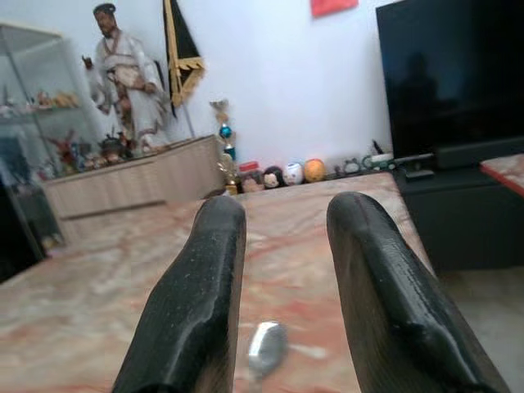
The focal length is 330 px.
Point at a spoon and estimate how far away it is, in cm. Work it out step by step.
Location: (266, 349)
Edge pixels: (248, 356), (283, 356)
Size in the image = 283 - 248 = 35 px
Real size: about 3.4 cm
Depth = focal length * real size / size in the image = 330 * 3.4 / 35 = 32.1 cm
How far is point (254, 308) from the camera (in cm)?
42.0
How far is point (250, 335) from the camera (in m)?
0.371
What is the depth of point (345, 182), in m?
0.897
